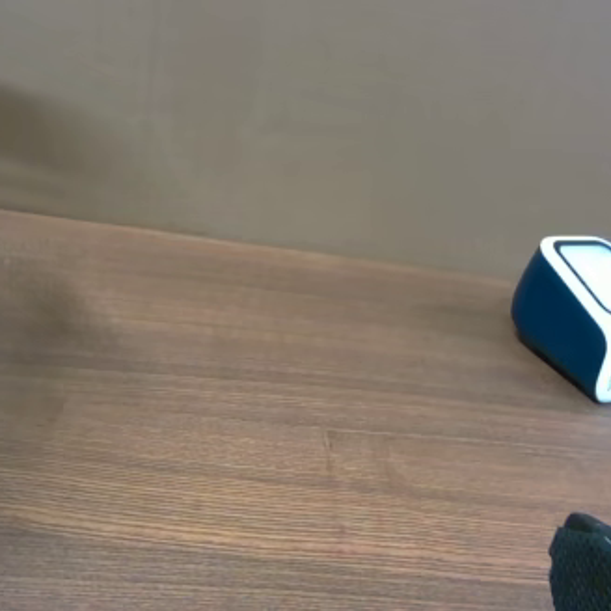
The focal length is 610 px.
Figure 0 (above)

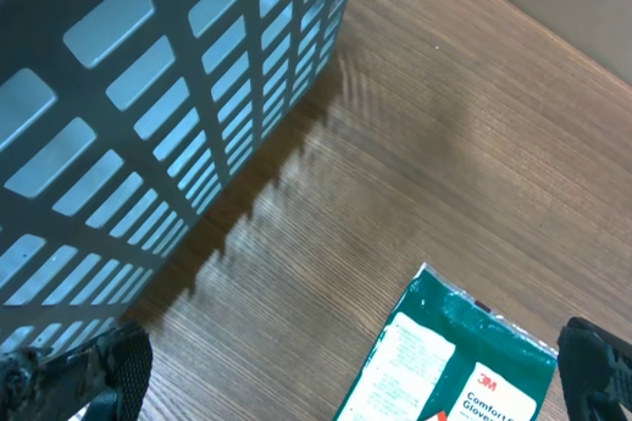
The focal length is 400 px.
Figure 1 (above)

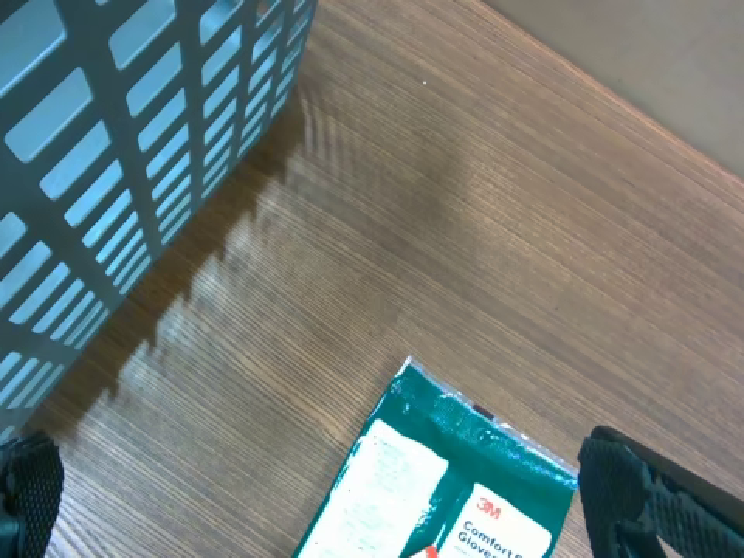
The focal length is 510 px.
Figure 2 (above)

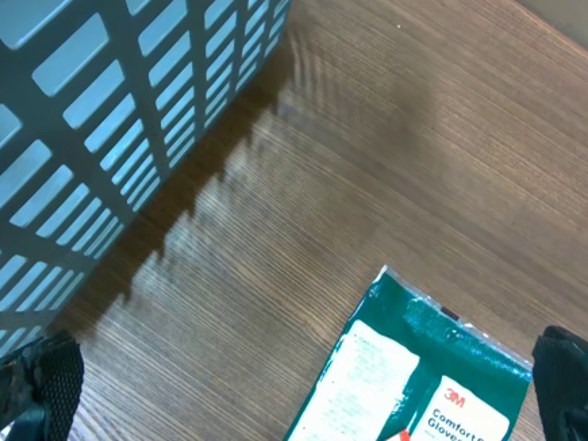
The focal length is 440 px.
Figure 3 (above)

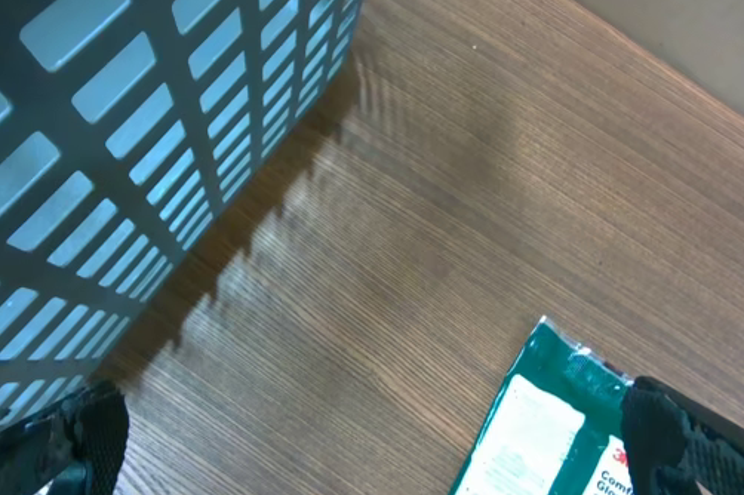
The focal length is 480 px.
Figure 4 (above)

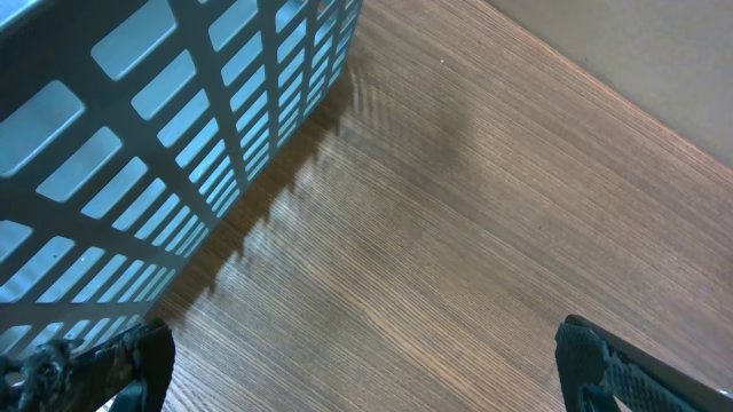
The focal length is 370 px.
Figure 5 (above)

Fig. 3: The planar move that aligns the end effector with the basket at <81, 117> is 8.0 cm left and 3.0 cm up.
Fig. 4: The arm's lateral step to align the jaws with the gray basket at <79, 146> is 8.0 cm left.
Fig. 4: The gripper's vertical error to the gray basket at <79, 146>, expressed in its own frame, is 3.8 cm up.
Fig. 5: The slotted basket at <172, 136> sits 11.2 cm from the gripper's fingertips.
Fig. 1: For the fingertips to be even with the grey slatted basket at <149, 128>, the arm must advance 7.6 cm.
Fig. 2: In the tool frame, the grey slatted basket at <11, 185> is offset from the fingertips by 8.1 cm left, 3.7 cm up and 5.7 cm forward.
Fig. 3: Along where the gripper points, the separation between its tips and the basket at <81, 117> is 8.0 cm.
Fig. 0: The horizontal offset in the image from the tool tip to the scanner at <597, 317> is 26.3 cm right.
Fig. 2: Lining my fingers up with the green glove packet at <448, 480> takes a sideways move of 7.5 cm right.
